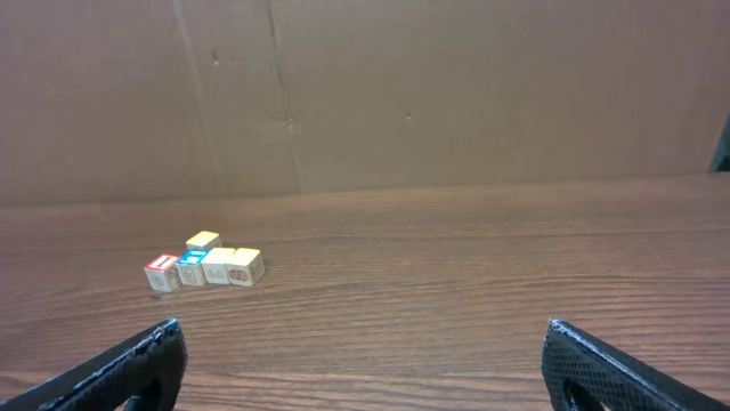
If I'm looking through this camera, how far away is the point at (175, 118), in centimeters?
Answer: 61.3 centimeters
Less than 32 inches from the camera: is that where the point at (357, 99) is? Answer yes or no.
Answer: Yes
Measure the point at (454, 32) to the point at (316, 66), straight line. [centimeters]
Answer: 20.5 centimeters
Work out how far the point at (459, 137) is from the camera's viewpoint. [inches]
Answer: 23.0 inches
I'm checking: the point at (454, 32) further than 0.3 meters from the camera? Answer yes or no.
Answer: Yes
